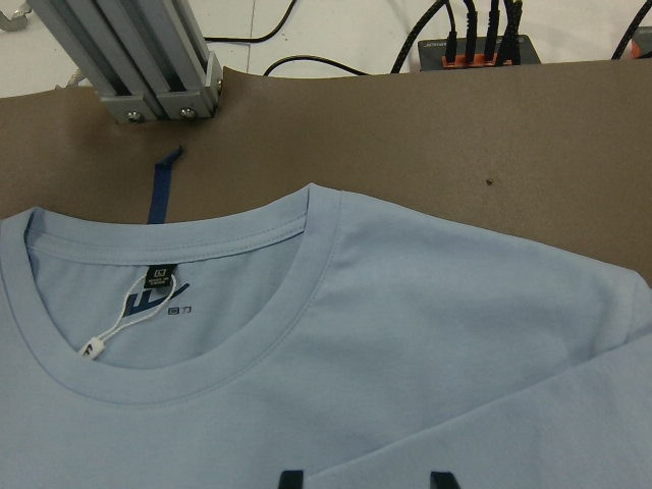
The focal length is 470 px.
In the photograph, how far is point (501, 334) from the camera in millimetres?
226

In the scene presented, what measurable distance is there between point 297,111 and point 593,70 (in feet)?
0.582

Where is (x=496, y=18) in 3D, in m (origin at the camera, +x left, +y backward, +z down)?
(-0.129, -0.359, -0.171)

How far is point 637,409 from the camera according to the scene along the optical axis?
20.8cm

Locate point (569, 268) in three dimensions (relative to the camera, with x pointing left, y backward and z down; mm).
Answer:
(-121, -234, 13)

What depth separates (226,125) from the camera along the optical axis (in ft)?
0.933

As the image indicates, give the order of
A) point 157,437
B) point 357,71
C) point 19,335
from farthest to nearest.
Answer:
point 357,71 → point 19,335 → point 157,437

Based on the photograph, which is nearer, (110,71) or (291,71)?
(110,71)

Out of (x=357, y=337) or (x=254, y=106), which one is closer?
(x=357, y=337)

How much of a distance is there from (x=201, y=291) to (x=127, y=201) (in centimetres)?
7.5

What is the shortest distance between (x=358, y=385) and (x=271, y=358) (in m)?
0.044

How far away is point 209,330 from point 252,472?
70 mm

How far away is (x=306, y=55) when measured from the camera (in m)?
0.440

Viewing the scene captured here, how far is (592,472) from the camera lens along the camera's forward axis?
7.88 inches

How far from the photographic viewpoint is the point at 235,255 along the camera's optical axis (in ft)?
0.834

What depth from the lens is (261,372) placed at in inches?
9.02

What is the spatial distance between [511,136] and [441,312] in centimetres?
11.2

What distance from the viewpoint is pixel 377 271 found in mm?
243

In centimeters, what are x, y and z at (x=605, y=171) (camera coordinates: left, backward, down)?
(-15.0, -25.4, -3.9)

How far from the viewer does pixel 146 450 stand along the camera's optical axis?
22.0 cm

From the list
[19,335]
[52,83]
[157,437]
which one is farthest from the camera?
[52,83]

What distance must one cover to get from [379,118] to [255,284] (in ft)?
0.401
